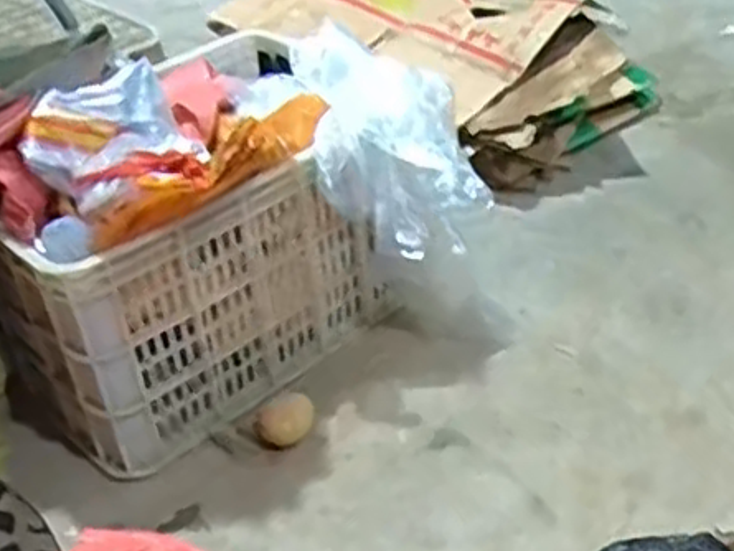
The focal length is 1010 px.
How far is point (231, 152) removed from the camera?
101.4cm

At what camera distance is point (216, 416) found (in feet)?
3.989

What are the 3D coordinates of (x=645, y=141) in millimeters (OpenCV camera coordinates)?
(473, -228, 1698)

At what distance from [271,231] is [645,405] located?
0.478 m

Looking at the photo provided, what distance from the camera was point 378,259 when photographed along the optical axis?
1.293 meters

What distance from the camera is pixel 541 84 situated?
1.566 m

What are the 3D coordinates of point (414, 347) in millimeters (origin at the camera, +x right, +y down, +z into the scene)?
(65, 97, 1373)

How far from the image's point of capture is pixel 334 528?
3.668ft

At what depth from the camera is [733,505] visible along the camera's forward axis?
3.411 feet

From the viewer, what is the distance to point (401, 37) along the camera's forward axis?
5.528ft

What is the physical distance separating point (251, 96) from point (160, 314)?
13.71 inches

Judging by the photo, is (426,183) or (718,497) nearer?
(718,497)

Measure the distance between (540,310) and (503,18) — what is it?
542 millimetres

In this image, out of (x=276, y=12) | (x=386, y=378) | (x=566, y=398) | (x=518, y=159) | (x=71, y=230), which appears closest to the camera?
(x=71, y=230)

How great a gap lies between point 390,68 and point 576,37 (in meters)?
0.635

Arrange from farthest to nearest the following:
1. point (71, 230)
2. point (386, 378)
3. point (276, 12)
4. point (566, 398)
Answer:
1. point (276, 12)
2. point (386, 378)
3. point (566, 398)
4. point (71, 230)

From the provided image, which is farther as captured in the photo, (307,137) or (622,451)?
(307,137)

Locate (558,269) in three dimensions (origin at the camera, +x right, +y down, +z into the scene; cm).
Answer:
(27.6, -0.8, 144.7)

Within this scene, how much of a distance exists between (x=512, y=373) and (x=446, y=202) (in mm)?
227

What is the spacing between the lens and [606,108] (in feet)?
5.499

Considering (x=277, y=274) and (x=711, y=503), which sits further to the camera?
(x=277, y=274)

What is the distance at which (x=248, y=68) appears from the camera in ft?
4.692

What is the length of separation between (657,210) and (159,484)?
2.758 feet
